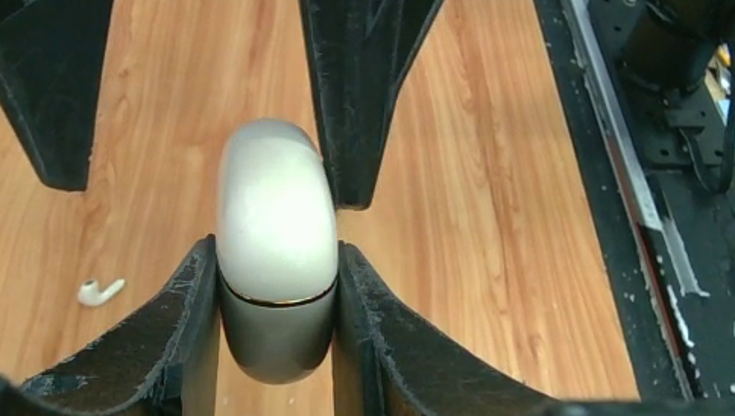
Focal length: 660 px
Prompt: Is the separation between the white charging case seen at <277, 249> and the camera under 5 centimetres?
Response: no

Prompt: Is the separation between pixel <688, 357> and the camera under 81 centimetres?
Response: yes

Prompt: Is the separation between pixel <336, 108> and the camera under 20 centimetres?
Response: yes

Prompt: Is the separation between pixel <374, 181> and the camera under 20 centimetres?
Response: yes

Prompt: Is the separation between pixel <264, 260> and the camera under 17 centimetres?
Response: yes

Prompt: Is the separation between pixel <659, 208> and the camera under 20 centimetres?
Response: no

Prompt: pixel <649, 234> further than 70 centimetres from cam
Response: no

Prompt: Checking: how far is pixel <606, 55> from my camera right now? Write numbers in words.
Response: fifty-eight centimetres

